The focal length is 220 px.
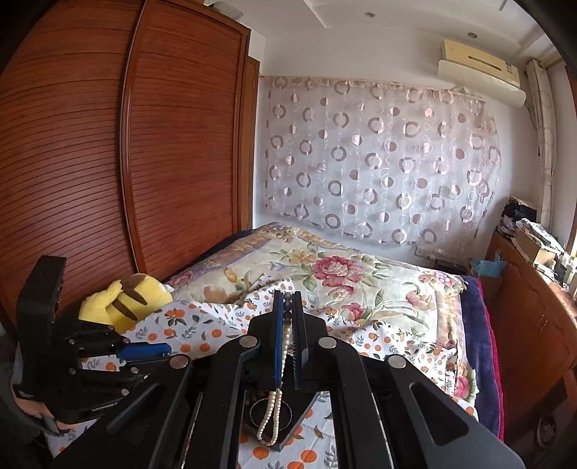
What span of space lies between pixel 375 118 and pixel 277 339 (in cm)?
202.9

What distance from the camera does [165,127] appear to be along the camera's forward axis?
76.3 centimetres

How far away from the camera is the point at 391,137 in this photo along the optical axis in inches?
62.83

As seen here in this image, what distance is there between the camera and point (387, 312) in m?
0.843

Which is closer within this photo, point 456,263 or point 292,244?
point 292,244

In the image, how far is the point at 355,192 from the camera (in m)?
1.923

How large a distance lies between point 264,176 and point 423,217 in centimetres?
162.7

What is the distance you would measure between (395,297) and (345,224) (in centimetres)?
122.0

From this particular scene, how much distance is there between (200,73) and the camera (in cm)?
79.3

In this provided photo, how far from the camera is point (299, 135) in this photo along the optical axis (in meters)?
1.956

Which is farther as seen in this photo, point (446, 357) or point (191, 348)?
point (446, 357)

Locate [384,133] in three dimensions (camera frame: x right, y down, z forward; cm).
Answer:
(83.5, -94.3, 160.4)

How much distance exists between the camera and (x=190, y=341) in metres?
0.365

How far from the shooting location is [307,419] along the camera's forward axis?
0.245m

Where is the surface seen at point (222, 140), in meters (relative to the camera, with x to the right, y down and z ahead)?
(-0.363, -0.574, 1.109)

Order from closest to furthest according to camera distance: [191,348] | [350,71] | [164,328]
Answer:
[191,348]
[164,328]
[350,71]

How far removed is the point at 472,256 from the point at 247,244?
1.980 m
